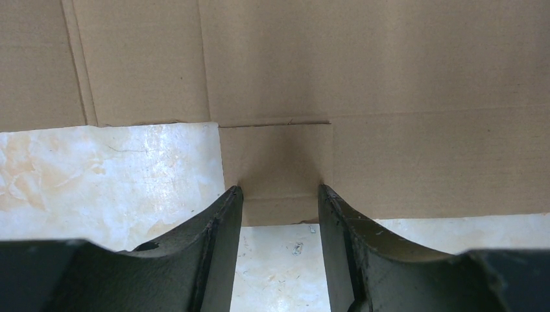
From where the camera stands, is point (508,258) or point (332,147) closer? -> point (508,258)
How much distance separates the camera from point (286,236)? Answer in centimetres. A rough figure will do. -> 16
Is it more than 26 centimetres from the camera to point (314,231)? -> no
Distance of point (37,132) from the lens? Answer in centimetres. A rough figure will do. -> 15
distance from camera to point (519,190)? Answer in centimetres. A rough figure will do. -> 16
